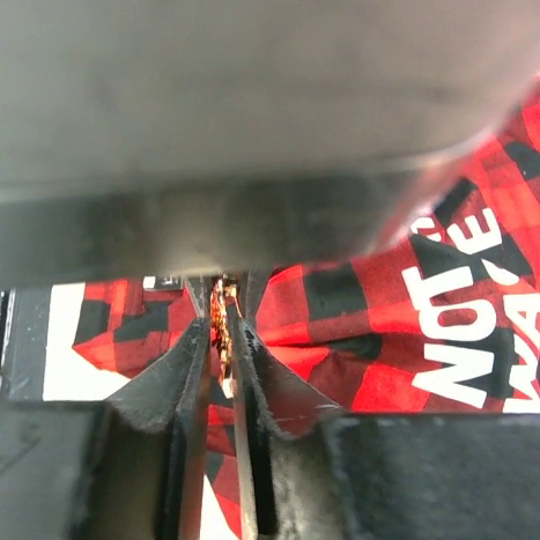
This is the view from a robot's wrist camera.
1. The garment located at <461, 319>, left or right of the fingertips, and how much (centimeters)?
From here, 13.1 cm right.
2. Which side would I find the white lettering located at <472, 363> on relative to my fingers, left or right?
Right, that's it.
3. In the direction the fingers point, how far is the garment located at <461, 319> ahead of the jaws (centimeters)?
5.5 cm or so.
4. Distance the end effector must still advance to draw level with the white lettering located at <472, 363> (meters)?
Estimated 0.038 m.
